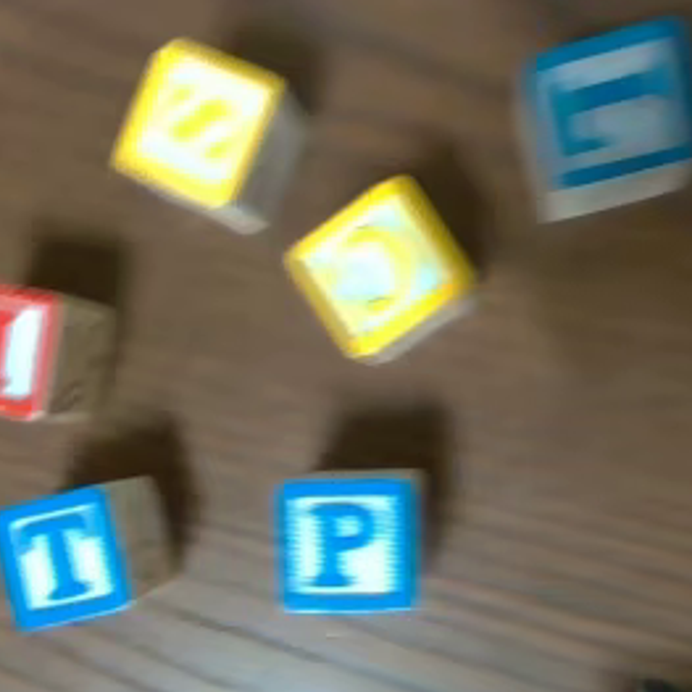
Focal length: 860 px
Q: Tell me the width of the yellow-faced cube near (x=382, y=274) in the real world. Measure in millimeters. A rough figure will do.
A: 33
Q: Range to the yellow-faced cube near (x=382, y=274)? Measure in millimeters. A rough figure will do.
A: 188
